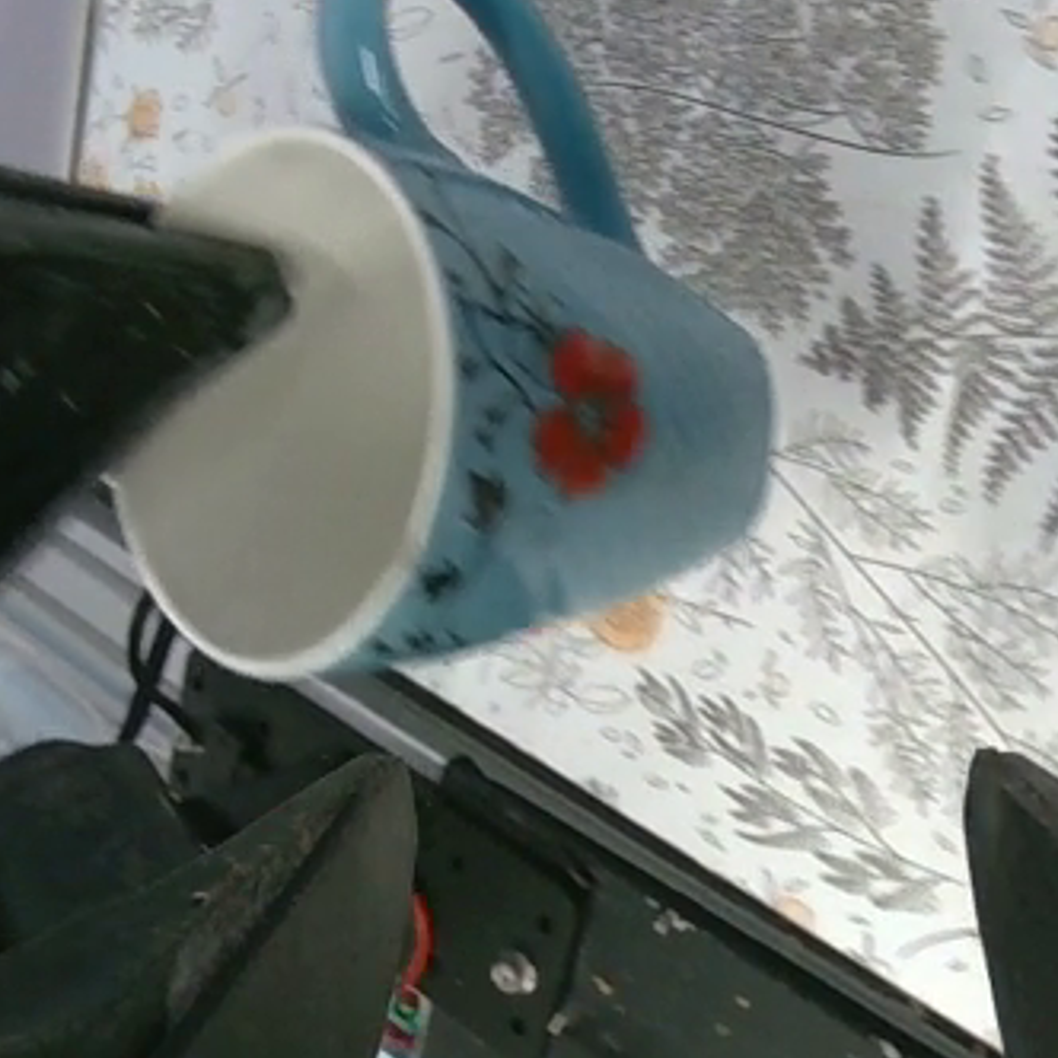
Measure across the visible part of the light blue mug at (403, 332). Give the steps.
Physical size ≈ 10.5 cm
Edges: (122, 518), (617, 192)
Size in pixels = √((617 − 122)² + (518 − 192)²) = 593 px
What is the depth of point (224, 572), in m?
0.225
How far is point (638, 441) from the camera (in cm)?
22.2
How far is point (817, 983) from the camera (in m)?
0.393
